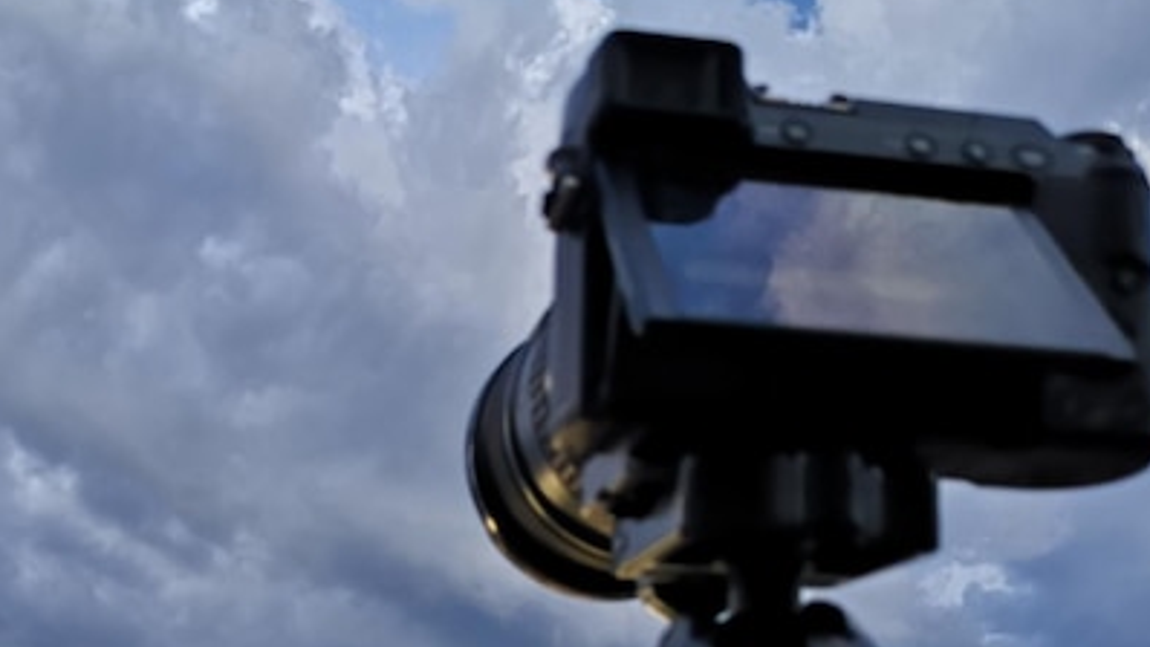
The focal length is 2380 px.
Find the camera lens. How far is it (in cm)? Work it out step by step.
Pixel: (535, 483)
Opposite edges: (495, 371), (579, 596)
Size in the image = √((579 - 495)² + (596 - 371)²) = 240 px
Real size ≈ 5.3 cm
Depth = focal length · real size / size in the image = 2380 · 5.3 / 240 = 52.6 cm
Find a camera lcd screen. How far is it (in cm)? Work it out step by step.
Pixel: (879, 270)
Opposite edges: (654, 241), (1099, 304)
Size in the image = √((1099 - 654)² + (304 - 241)²) = 449 px
Real size ≈ 8.0 cm
Depth = focal length · real size / size in the image = 2380 · 8.0 / 449 = 42.4 cm
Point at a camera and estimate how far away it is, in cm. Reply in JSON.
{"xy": [810, 327], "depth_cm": 41.0}
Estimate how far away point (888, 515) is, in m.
0.450
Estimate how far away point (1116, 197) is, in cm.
44.8
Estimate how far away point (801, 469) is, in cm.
44.2
